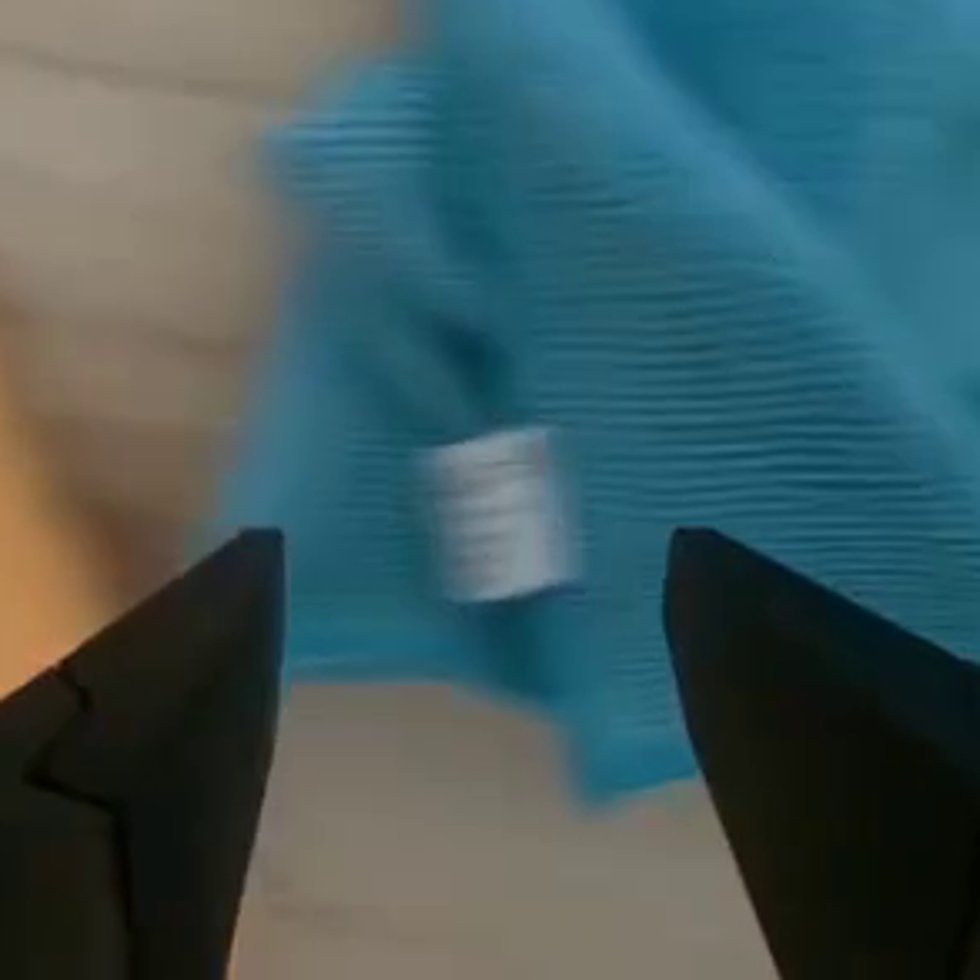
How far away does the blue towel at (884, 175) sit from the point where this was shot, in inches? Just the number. 6.8
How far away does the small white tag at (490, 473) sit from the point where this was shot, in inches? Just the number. 6.4
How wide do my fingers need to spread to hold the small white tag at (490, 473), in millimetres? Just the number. 18
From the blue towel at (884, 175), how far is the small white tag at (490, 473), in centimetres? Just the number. 7.9
